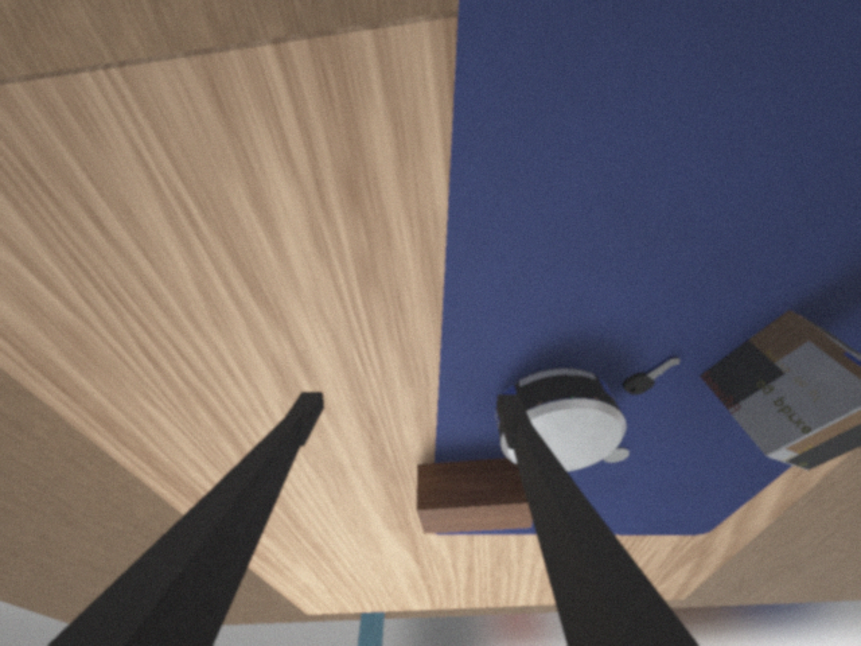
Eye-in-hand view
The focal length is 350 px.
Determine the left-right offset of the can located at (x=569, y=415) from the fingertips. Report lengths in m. right by 0.10 metres
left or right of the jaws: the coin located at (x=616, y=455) right
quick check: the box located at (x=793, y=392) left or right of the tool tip right
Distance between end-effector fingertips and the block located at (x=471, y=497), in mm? around 211 millimetres
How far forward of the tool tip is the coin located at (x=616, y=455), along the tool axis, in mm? around 149 millimetres
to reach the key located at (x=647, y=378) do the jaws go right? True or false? true
